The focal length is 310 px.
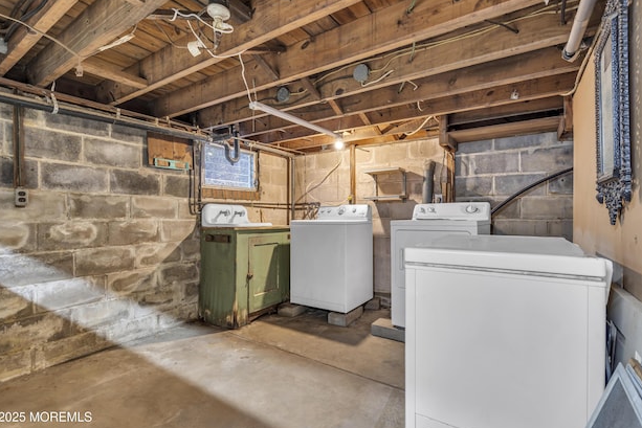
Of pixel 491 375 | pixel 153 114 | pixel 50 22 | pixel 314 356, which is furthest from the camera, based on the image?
pixel 153 114

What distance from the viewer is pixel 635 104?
37.3 inches

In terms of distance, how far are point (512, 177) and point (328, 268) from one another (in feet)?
6.32

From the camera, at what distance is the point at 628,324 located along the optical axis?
0.90 metres

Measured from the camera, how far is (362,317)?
3.23 meters

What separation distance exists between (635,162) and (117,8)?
6.88ft

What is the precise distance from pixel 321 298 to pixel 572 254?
7.75ft

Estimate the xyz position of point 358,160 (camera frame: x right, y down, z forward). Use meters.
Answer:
(0.46, -0.65, 3.74)

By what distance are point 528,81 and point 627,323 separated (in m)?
1.95

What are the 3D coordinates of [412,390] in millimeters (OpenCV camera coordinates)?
(322, 624, 1085)

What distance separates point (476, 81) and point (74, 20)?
7.89 ft

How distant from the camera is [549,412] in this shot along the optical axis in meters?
0.89

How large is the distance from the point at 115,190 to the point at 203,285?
3.96 feet

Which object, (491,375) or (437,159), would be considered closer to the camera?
(491,375)

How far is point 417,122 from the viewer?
124 inches

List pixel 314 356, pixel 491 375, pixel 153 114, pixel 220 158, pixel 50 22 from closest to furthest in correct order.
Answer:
pixel 491 375 → pixel 50 22 → pixel 314 356 → pixel 153 114 → pixel 220 158

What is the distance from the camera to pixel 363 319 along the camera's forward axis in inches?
125

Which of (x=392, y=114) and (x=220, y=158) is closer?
(x=392, y=114)

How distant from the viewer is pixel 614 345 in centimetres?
103

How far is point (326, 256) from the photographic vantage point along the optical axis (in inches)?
118

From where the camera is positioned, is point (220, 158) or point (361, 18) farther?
point (220, 158)

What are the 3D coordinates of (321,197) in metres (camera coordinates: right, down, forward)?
(0.00, -0.22, 4.05)

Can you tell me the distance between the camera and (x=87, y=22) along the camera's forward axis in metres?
1.57
